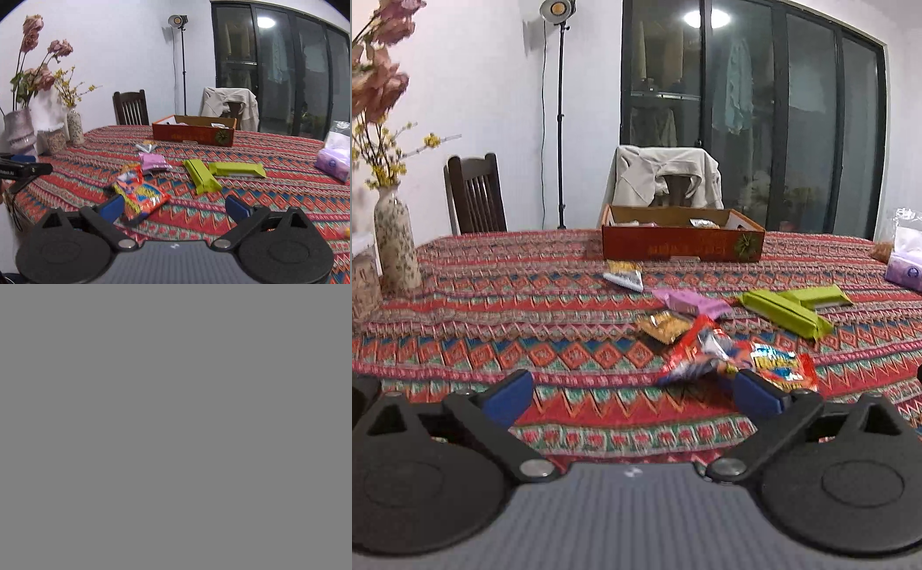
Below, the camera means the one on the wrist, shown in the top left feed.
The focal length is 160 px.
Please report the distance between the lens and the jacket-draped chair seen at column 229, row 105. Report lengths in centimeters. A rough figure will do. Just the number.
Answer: 134
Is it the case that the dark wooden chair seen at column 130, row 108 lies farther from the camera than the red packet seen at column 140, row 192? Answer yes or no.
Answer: yes
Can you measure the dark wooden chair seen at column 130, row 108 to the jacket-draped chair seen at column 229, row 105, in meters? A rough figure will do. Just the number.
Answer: 0.85
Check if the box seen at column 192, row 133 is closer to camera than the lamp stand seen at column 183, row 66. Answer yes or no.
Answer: yes
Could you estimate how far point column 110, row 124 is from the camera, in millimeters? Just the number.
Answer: 1070
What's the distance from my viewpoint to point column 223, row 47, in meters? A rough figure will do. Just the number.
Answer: 1.74
